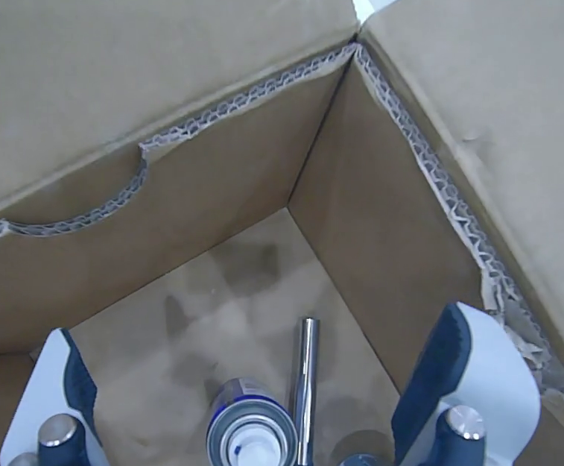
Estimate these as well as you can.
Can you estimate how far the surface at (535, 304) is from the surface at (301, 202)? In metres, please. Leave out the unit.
0.158
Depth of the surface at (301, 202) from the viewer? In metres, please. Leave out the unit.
0.256
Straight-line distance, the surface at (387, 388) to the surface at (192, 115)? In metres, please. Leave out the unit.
0.230
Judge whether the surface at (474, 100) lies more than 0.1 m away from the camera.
yes
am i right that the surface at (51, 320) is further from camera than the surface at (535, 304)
yes
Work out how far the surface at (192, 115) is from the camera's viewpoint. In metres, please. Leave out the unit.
0.126
